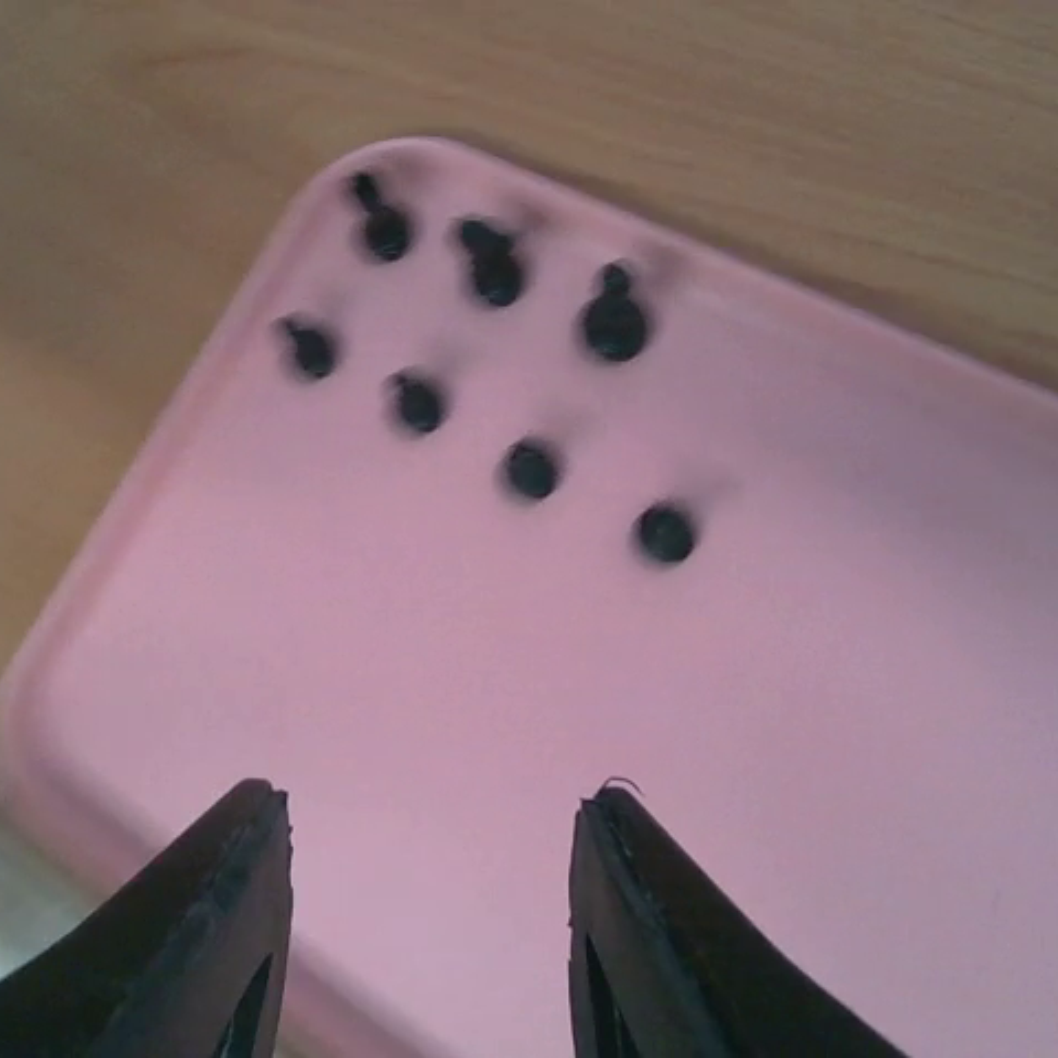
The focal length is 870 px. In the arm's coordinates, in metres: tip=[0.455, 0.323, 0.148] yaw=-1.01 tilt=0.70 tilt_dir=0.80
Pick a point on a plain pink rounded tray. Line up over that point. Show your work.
Plain pink rounded tray: pixel (865, 704)
Spot straight below the gripper: (538, 773)
Error right in the image ≈ 0.078 m
Error up in the image ≈ 0.017 m
Image right, in the arm's axes = (cos(yaw), sin(yaw)) = (cos(-1.01), sin(-1.01)) = (0.532, -0.847)
Image up, in the arm's axes = (-sin(yaw), cos(yaw)) = (0.847, 0.532)
Move = error right × image right + error up × image up = 0.078 × (0.532, -0.847) + 0.017 × (0.847, 0.532) = (0.056, -0.057) m
New position = tip + move = (0.455, 0.323) + (0.056, -0.057) = (0.511, 0.266) m
Length of the move = √(0.056² + (-0.057)²) = 0.080 m
Lined up before moving (within 0.02 m)? 0.080 ≥ 0.02, so no
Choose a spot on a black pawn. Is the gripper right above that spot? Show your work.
Black pawn: pixel (616, 325)
Spot straight below the gripper: (538, 773)
Error right in the image ≈ 0.024 m
Error up in the image ≈ 0.113 m
Image right, in the arm's axes = (cos(yaw), sin(yaw)) = (cos(-1.01), sin(-1.01)) = (0.532, -0.847)
Image up, in the arm's axes = (-sin(yaw), cos(yaw)) = (0.847, 0.532)
Move = error right × image right + error up × image up = 0.024 × (0.532, -0.847) + 0.113 × (0.847, 0.532) = (0.108, 0.040) m
New position = tip + move = (0.455, 0.323) + (0.108, 0.040) = (0.563, 0.363) m
Length of the move = √(0.108² + 0.040²) = 0.115 m
Lined up (within 0.02 m)? 0.115 ≥ 0.02, so no
